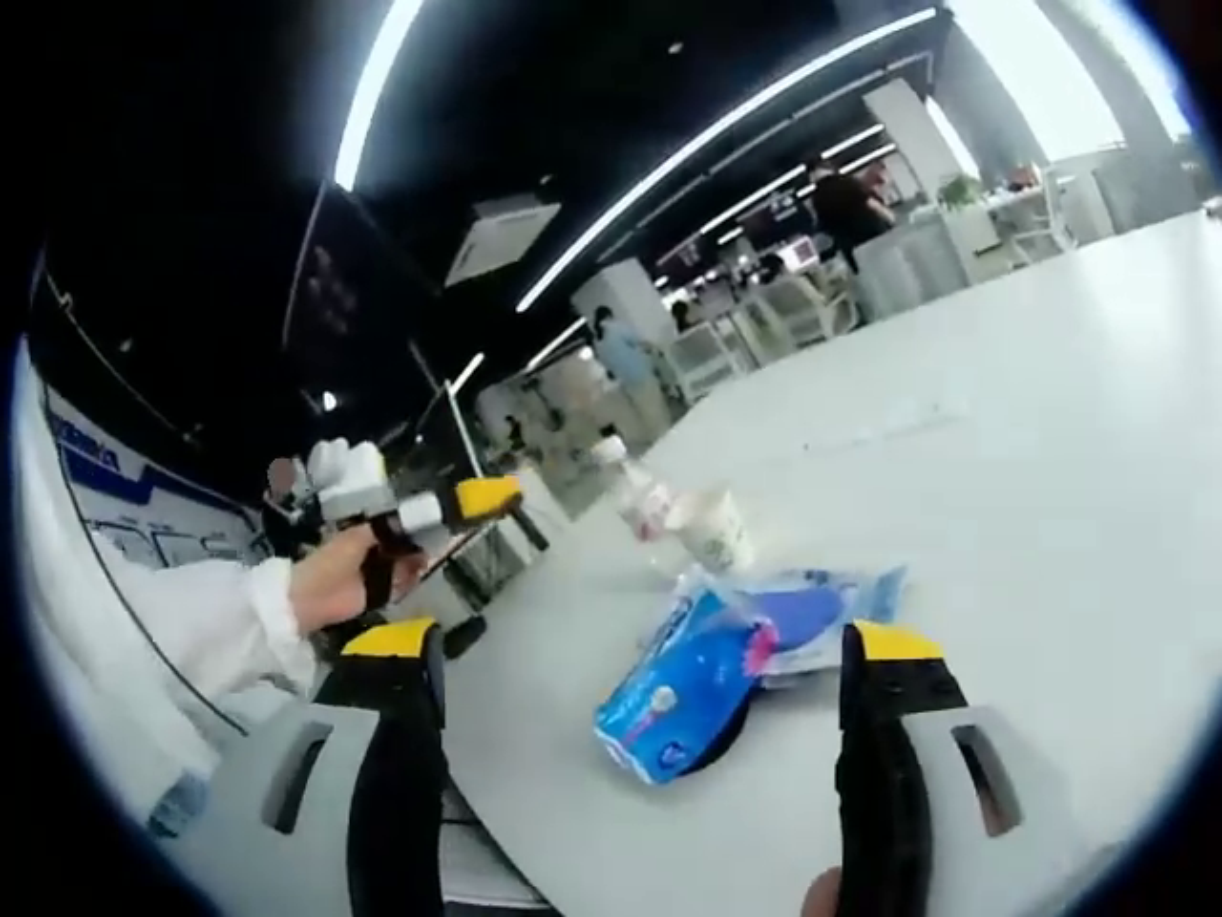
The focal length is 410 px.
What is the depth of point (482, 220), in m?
2.700
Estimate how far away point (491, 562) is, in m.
2.177
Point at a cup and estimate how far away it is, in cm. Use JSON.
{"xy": [707, 520], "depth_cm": 37.8}
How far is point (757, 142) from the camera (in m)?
4.076
